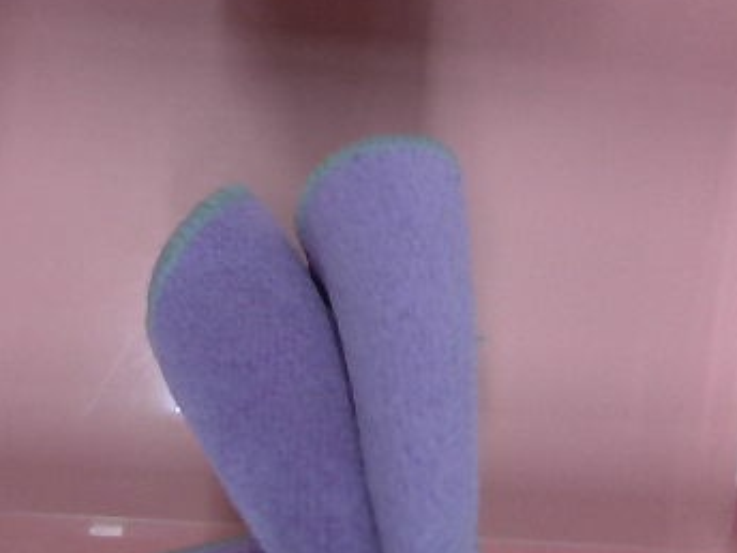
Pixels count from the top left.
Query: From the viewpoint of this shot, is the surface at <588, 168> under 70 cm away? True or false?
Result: True.
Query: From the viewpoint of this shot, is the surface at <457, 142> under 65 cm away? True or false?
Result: True.
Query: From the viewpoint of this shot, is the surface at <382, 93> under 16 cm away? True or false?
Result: False.
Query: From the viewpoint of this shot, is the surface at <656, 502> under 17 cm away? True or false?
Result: False.
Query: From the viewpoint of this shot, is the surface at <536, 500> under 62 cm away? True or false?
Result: True.
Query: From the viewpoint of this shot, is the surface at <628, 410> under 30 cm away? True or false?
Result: False.
